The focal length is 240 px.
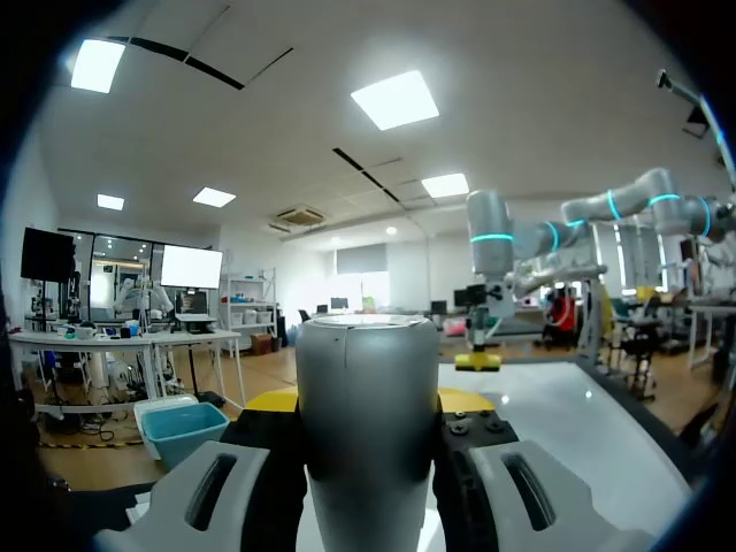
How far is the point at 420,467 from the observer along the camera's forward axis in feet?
0.23

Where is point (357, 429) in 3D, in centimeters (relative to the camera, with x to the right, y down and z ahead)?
(-0.5, 4.6, 6.7)

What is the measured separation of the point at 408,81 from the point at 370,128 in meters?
0.76

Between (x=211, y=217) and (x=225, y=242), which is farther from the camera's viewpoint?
(x=225, y=242)

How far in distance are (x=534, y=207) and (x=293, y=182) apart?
408.7cm

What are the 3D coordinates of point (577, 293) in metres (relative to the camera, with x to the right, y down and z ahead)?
(4.127, 0.183, 3.656)

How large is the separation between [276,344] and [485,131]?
4831 millimetres

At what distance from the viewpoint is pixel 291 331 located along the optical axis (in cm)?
501.6

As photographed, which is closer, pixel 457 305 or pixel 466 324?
pixel 466 324

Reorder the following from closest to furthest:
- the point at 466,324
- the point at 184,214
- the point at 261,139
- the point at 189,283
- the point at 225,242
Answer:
the point at 466,324 < the point at 189,283 < the point at 261,139 < the point at 184,214 < the point at 225,242

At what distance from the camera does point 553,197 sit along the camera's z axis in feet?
10.27

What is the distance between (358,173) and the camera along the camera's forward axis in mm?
2942

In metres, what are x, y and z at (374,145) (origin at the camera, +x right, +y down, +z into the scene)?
(0.004, -1.527, 2.362)

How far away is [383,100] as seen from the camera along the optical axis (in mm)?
1575

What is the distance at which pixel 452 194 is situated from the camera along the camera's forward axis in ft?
11.86

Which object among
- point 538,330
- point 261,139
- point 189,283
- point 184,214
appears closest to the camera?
point 538,330

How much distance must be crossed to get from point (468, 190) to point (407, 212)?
1233 mm

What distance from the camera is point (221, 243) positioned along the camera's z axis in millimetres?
4128

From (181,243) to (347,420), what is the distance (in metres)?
5.92

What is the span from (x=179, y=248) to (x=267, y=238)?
351.8 cm

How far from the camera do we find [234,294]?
4245 millimetres

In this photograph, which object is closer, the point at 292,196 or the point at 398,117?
the point at 398,117

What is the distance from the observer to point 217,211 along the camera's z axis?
3.50 m
